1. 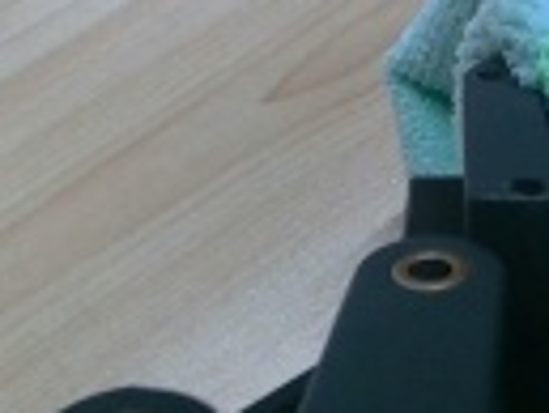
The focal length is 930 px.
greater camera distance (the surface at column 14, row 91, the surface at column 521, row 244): the surface at column 14, row 91
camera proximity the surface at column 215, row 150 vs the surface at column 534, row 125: the surface at column 534, row 125
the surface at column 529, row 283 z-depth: 84mm
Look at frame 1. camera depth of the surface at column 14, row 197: 226mm
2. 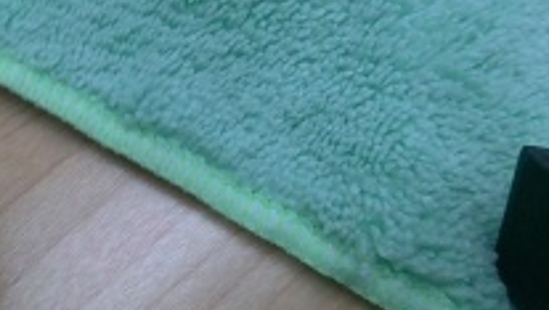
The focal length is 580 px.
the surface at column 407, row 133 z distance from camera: 99mm
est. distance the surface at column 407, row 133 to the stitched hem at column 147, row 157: 45mm
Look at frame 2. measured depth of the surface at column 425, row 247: 91mm
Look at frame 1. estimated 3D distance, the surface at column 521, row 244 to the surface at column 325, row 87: 144mm
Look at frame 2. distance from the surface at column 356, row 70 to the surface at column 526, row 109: 29mm
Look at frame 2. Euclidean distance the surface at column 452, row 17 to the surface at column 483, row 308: 51mm
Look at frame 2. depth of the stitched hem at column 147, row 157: 103mm
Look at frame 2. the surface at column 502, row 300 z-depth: 91mm
